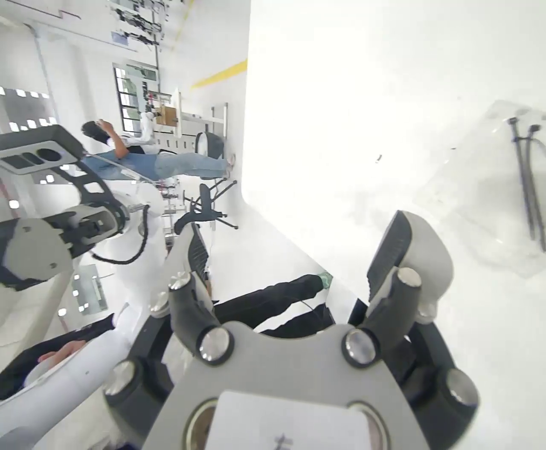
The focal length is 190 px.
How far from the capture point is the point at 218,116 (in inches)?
114.19

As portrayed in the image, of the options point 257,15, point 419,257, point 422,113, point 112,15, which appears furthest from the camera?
point 112,15

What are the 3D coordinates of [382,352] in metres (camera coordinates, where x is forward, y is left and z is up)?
(0.059, -0.029, -0.044)

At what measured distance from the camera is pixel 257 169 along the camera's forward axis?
1.778 ft

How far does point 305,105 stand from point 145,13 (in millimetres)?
7143

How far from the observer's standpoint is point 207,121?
105.03 inches

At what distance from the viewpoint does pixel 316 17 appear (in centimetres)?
32.2

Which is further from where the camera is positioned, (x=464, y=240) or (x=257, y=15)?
(x=257, y=15)

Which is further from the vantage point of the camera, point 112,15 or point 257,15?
point 112,15

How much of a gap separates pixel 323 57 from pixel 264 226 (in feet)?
5.863

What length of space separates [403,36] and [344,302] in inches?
31.46

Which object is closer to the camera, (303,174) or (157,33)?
(303,174)

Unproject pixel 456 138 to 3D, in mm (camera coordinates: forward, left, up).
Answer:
(184, -161, 70)

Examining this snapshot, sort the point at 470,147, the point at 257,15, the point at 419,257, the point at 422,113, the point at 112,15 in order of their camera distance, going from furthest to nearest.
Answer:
the point at 112,15 → the point at 257,15 → the point at 422,113 → the point at 470,147 → the point at 419,257

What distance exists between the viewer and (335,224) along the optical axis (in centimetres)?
31.8

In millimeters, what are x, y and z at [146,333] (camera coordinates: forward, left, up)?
(72, 54, -47)

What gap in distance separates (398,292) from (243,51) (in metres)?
2.749

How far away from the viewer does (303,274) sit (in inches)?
60.22

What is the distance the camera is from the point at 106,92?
4962mm

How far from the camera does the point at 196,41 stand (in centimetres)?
342.4

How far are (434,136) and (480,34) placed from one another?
0.085m

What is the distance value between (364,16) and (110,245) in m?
0.534

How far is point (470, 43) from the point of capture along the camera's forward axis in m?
0.171
